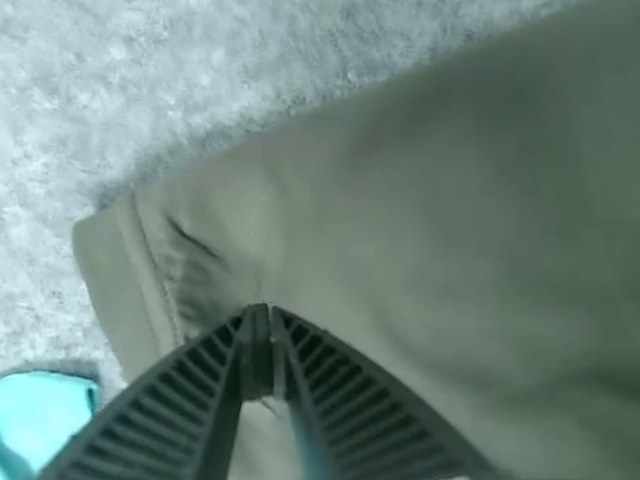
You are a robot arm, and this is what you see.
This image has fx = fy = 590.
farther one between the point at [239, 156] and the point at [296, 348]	point at [239, 156]
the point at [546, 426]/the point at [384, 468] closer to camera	point at [384, 468]
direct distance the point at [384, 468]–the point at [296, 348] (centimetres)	3
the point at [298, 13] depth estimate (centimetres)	20
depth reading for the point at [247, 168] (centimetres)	21
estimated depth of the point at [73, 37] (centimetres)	20
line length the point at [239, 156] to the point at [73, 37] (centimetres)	7
